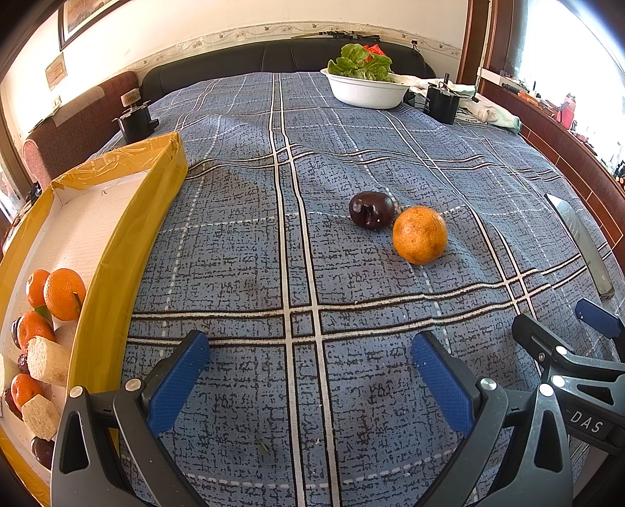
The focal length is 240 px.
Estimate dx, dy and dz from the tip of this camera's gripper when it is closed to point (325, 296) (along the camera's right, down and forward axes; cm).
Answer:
(0.8, -1.6, 0.0)

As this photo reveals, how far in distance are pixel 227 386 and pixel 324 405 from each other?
0.05 meters

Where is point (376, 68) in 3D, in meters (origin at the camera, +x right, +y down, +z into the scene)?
(0.108, -0.321, 0.289)

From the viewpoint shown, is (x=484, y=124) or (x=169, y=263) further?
(x=484, y=124)

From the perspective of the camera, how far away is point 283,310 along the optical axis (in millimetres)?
126

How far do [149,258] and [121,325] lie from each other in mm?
56

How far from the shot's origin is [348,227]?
159mm

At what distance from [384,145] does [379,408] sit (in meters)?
0.24

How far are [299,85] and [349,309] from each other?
489mm

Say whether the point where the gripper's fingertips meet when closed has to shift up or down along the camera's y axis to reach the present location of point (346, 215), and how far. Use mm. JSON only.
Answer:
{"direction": "up", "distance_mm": 68}

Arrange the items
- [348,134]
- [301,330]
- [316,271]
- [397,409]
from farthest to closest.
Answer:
[348,134] → [316,271] → [301,330] → [397,409]

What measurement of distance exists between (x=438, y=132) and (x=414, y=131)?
37 millimetres

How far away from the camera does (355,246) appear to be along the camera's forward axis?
150mm

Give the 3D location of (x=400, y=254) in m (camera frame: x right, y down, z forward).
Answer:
(0.053, -0.005, 0.137)

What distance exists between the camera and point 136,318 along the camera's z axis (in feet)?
0.39

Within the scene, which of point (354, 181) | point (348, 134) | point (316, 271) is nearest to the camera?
point (316, 271)

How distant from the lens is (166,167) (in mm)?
163

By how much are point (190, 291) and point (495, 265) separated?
0.21 m

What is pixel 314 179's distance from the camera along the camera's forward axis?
0.623ft

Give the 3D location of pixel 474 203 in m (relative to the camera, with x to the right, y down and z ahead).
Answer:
(0.153, -0.055, 0.182)

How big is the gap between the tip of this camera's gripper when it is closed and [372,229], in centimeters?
7.3

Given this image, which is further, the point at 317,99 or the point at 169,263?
the point at 317,99

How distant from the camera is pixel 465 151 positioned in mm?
231

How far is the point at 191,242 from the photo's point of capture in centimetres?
15.3

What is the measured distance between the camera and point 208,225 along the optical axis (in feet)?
0.53

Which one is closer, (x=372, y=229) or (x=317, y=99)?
(x=372, y=229)

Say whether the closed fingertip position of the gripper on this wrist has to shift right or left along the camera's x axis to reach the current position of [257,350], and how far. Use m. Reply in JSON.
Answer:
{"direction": "left", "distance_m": 0.027}
